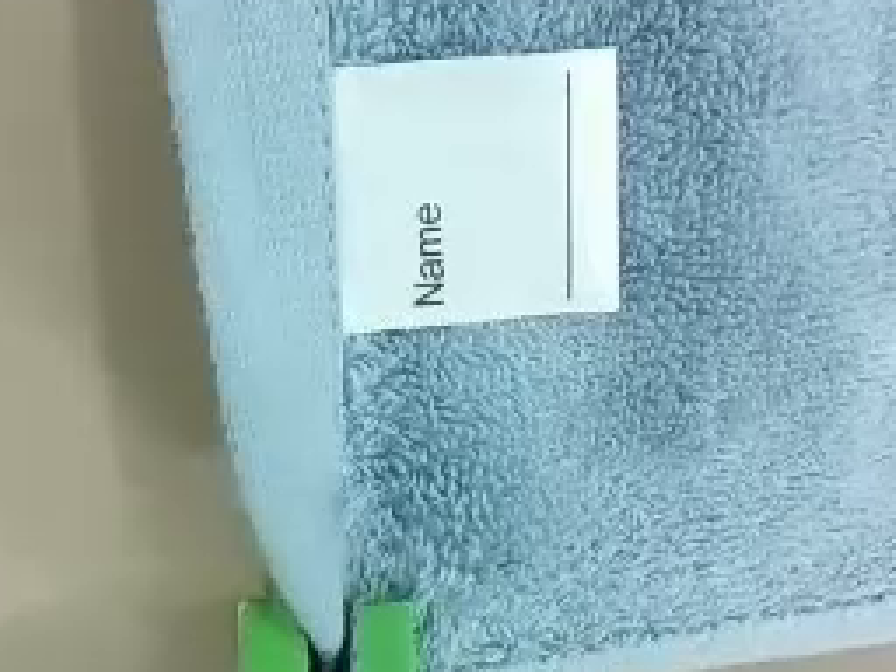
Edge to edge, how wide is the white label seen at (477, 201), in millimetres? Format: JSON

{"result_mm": 32}

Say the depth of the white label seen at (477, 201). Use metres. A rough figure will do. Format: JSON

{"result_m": 0.14}

